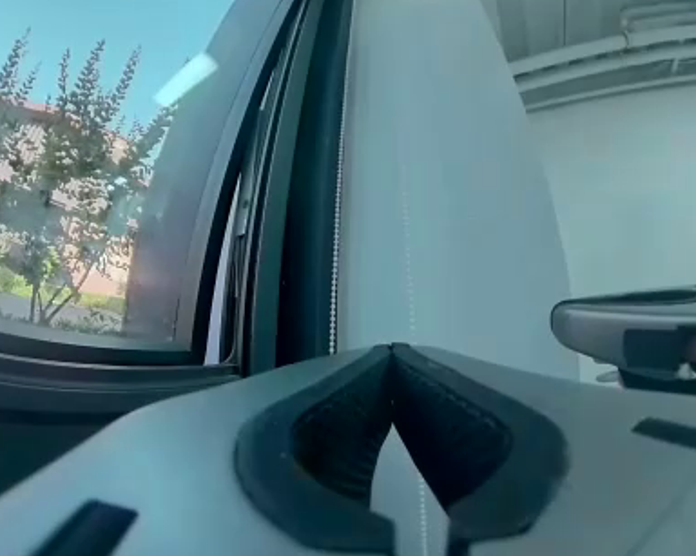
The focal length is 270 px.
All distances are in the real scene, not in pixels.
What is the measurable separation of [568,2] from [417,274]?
2073 millimetres

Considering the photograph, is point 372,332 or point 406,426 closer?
point 406,426

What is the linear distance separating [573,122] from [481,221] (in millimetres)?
2021

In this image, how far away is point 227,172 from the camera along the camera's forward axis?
32.4 centimetres

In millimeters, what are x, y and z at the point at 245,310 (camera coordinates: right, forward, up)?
(-100, 269, -34)

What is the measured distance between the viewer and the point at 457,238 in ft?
0.78

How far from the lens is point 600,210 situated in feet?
3.92

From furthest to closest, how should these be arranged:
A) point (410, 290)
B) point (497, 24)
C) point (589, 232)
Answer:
point (589, 232)
point (497, 24)
point (410, 290)

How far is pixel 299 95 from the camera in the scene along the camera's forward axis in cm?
31.2

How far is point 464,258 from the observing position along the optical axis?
23.2 centimetres

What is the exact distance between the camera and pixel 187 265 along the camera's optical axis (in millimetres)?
317

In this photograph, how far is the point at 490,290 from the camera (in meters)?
0.22

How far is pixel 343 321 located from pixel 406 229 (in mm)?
120

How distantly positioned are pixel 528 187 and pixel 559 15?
6.528 feet

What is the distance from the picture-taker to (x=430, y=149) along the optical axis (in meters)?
0.26

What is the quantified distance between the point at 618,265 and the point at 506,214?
165.4 centimetres

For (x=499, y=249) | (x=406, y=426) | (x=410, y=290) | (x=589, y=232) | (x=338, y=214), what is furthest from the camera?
(x=589, y=232)

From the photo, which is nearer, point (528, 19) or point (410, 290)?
point (410, 290)

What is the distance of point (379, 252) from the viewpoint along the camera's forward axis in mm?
284

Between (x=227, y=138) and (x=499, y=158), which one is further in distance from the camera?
(x=227, y=138)

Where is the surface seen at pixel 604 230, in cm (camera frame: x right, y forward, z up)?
(149.2, 118.4, 20.3)

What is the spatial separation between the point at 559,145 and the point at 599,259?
815mm

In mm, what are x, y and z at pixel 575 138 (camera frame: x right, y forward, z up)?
(1516, 1285, 871)
